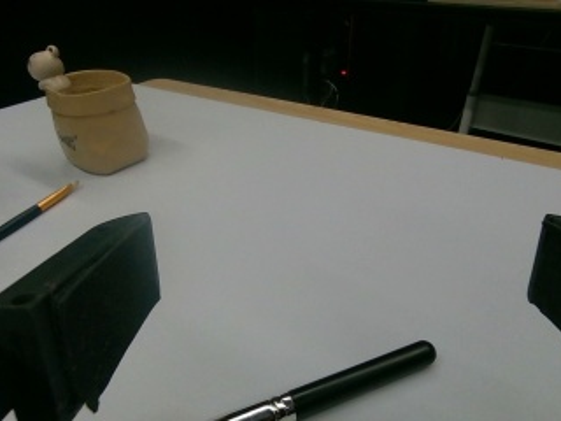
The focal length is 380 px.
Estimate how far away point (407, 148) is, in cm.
39.2
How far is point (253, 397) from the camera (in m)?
0.173
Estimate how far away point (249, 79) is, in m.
1.506
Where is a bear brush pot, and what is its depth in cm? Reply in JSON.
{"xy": [99, 120], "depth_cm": 32.2}
